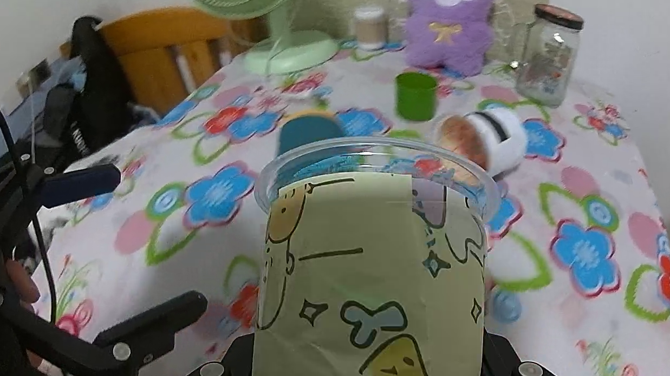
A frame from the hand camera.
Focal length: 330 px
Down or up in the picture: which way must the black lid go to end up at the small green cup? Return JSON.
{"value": "down"}
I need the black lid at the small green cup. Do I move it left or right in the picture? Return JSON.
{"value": "left"}
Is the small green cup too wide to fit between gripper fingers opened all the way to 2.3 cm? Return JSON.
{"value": true}
